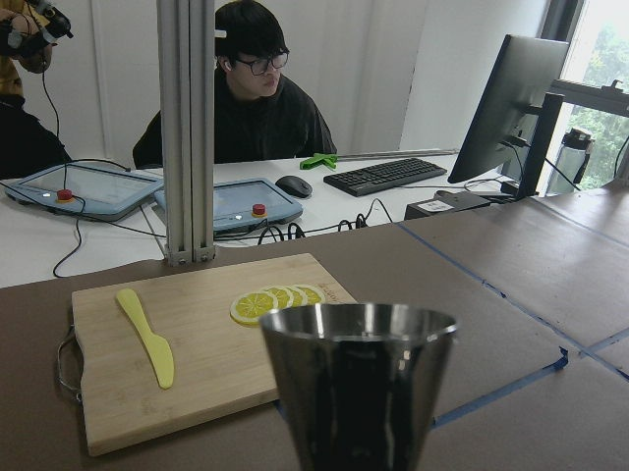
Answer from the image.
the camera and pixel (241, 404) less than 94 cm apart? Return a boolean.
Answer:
true
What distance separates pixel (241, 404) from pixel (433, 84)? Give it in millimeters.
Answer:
~2301 mm
